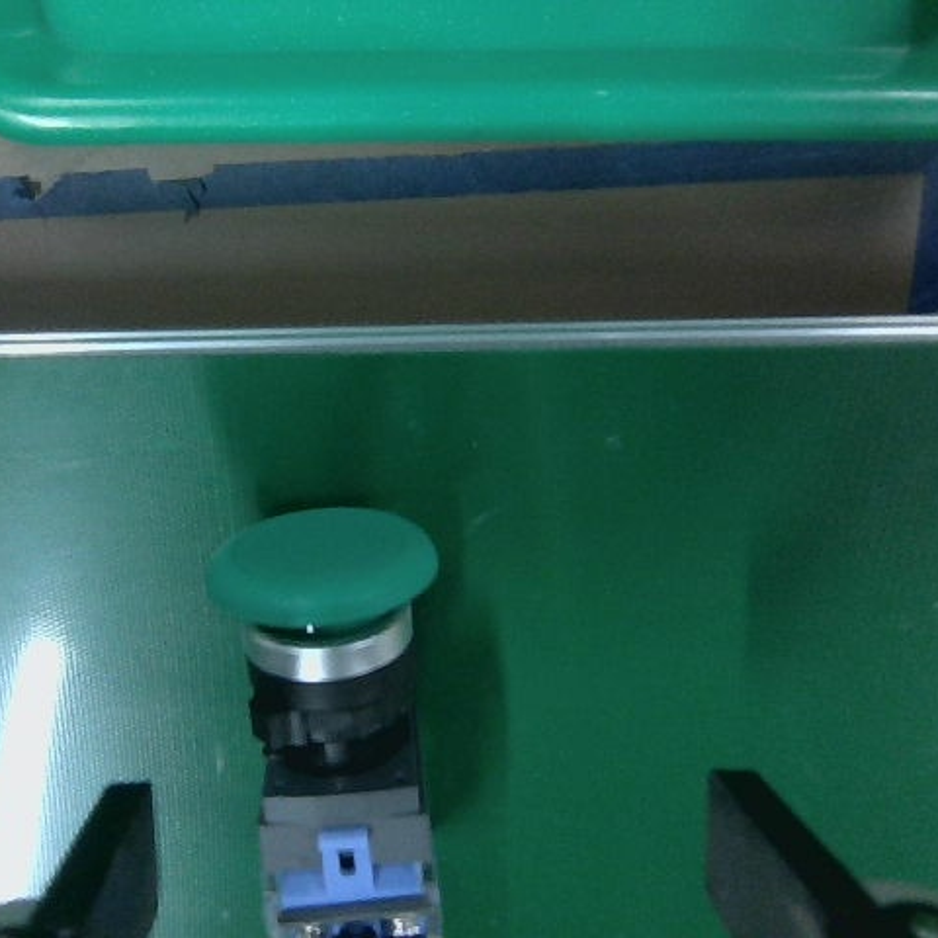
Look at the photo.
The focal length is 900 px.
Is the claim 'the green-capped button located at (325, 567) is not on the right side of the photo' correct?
yes
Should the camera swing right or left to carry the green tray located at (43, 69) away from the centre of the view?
right
